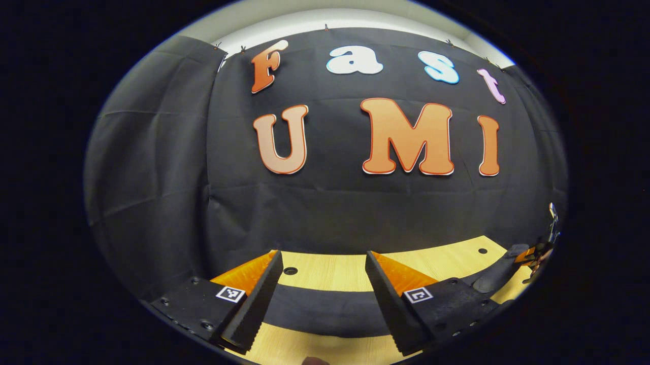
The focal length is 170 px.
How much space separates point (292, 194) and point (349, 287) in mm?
446

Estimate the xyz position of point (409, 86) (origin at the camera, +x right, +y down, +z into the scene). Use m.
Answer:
(0.272, -0.358, 0.369)

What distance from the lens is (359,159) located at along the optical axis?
510 millimetres

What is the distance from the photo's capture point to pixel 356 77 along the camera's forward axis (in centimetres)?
42.0

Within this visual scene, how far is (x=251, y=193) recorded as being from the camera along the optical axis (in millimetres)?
680

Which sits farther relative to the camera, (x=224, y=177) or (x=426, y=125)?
(x=224, y=177)

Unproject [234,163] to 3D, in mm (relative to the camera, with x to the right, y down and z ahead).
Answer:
(-402, -117, 652)

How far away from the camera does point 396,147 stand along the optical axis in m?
0.457

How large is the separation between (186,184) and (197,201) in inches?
4.43

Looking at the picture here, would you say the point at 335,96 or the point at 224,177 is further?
the point at 224,177

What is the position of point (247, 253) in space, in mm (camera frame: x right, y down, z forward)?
(-418, 416, 747)

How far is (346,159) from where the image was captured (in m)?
0.526

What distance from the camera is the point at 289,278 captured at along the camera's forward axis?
1.649 feet

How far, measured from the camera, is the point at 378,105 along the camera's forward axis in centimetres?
43.4

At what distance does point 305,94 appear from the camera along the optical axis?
1.616 feet

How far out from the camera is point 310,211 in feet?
2.063

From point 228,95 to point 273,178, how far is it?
53.8 cm

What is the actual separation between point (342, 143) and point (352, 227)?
0.349 meters

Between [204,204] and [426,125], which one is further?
[204,204]

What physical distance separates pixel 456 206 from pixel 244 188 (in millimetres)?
855

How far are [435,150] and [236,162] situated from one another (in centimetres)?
78.0
